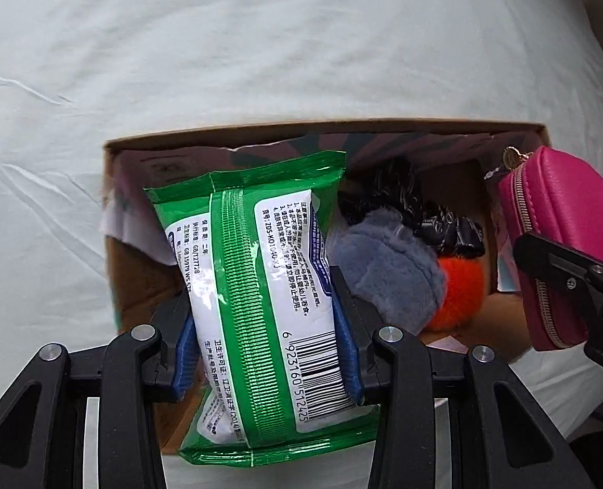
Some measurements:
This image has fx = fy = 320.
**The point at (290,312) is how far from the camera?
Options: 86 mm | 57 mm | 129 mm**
86 mm

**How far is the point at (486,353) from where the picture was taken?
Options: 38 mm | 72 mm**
72 mm

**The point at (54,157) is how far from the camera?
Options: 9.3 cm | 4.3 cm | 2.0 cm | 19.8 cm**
19.8 cm

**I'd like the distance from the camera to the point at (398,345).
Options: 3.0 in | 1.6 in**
3.0 in

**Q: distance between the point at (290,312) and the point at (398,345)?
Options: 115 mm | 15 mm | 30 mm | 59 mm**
30 mm

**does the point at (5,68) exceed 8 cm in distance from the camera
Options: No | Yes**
Yes

